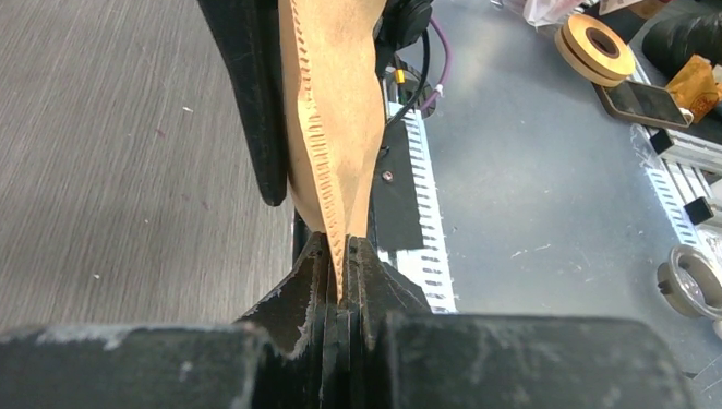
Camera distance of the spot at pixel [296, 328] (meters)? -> 0.08 meters
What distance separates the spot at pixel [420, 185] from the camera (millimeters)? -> 450 millimeters
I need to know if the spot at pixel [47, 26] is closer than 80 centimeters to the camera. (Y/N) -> Y
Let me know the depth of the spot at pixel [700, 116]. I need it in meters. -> 2.80 meters
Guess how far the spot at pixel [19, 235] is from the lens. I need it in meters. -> 0.29 meters
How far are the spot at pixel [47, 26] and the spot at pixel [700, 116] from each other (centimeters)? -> 334 centimeters
